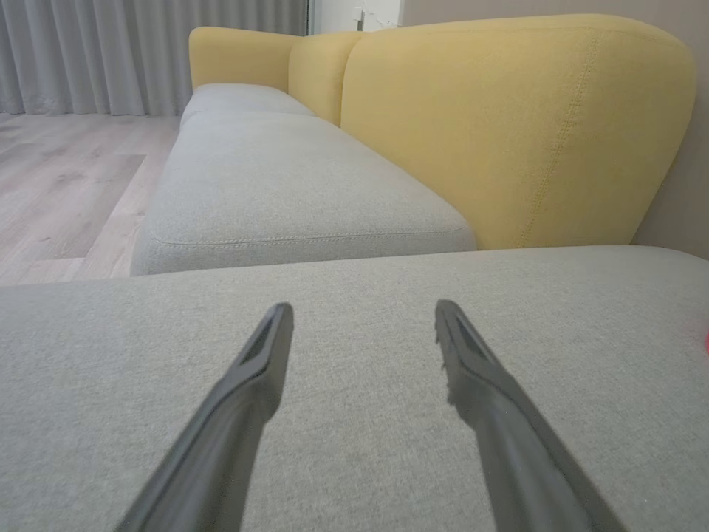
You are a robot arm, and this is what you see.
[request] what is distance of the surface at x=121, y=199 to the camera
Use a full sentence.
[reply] The surface at x=121, y=199 lies at roughly 1464 mm from the camera.
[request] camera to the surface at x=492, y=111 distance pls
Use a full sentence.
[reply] The range from the camera to the surface at x=492, y=111 is 659 mm.
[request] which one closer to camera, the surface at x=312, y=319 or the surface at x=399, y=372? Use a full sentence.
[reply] Of the surface at x=312, y=319 and the surface at x=399, y=372, the lower depth value goes to the surface at x=399, y=372.
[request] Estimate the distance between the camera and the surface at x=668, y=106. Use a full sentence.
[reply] Looking through the camera, the surface at x=668, y=106 is about 556 mm away.
